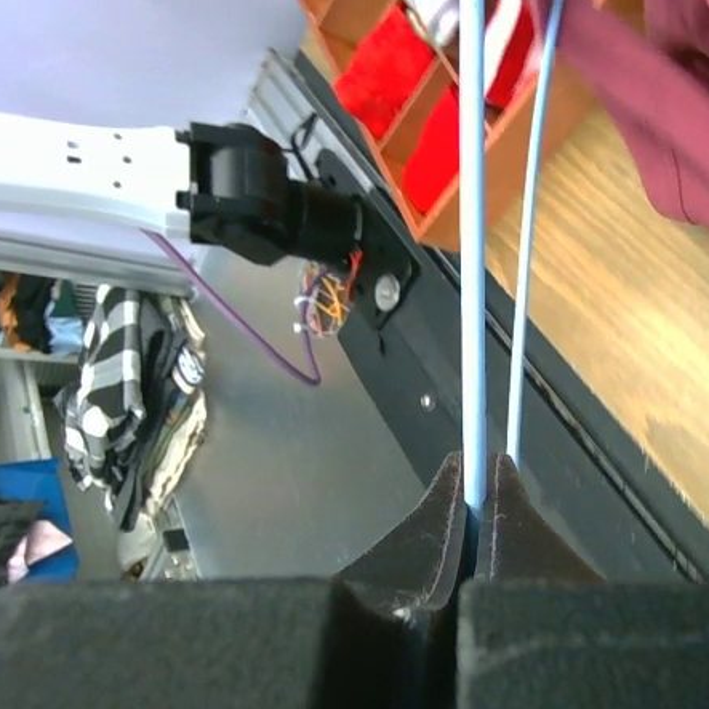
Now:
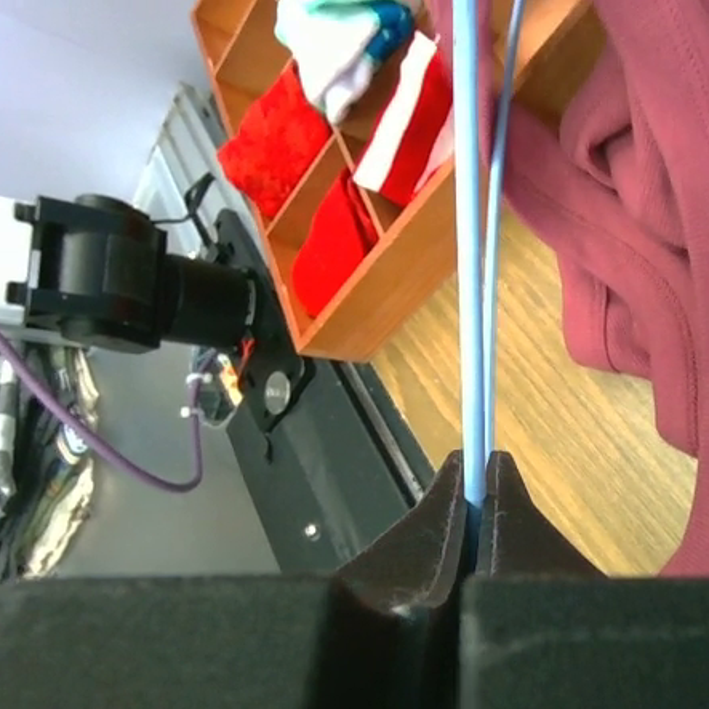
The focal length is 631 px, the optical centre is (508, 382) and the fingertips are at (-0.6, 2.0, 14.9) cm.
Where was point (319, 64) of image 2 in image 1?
out of view
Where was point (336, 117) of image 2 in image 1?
[444, 41]
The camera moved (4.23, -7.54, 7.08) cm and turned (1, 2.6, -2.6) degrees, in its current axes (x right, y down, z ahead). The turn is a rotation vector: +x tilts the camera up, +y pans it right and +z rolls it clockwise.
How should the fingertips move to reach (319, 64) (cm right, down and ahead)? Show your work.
Match in image 1: out of view, so can't triangulate
Depth by eye ≈ 30.8 cm
Right of the camera ≈ -9.4 cm
Down from the camera ≈ -15.7 cm
From the fingertips = (right, down, depth) − fingertips = (-9.4, -15.7, 30.8) − (-0.6, 2.0, 14.9) = (-8.8, -17.7, 15.9) cm
Between the fingers? no
